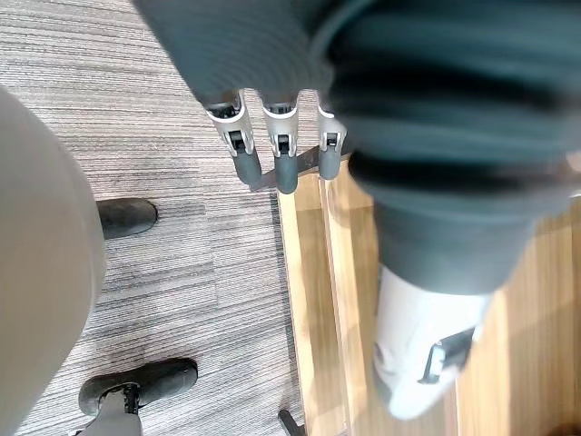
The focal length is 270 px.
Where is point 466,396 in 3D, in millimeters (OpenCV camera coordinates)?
(125, 127, 204)

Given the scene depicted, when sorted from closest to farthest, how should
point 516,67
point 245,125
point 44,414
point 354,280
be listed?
1. point 516,67
2. point 245,125
3. point 354,280
4. point 44,414

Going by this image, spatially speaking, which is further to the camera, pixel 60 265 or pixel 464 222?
pixel 60 265

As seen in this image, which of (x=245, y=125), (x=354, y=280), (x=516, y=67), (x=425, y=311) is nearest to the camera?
(x=516, y=67)

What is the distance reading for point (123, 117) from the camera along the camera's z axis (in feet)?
1.53

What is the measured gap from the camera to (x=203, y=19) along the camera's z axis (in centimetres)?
4.7

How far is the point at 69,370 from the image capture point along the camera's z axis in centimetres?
44.0

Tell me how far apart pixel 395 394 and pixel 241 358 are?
542mm

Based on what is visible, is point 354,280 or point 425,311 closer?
point 425,311

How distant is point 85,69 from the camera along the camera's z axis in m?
0.44

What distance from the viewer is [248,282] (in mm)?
565

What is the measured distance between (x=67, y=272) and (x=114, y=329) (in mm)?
392

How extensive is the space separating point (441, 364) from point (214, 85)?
0.10m

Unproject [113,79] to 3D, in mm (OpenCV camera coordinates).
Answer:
(-311, -245, 459)

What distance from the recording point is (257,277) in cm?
57.4

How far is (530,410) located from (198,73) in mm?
344

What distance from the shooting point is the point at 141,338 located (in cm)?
48.6

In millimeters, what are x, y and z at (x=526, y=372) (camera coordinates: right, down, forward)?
(193, 124, 230)

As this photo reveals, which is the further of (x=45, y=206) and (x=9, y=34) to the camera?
(x=9, y=34)

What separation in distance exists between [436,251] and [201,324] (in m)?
0.55

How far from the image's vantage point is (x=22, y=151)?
13.4 centimetres

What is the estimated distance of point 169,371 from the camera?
1.609 feet

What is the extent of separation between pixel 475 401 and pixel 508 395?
44 millimetres
